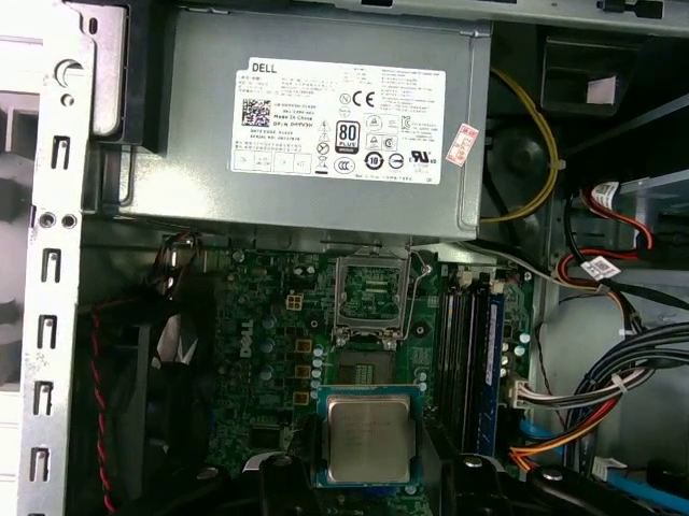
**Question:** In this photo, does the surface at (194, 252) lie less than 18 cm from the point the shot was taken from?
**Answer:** no

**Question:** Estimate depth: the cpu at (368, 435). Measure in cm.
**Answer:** Around 15.1 cm.

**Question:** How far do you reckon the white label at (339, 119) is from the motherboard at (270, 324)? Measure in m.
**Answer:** It's about 0.174 m.

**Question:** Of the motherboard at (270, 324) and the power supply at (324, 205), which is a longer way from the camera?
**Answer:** I think the motherboard.

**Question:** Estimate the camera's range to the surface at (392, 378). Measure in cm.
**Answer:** I'd say 30.2 cm.

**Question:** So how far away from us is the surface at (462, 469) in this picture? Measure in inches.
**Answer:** About 4.3 in from the camera.

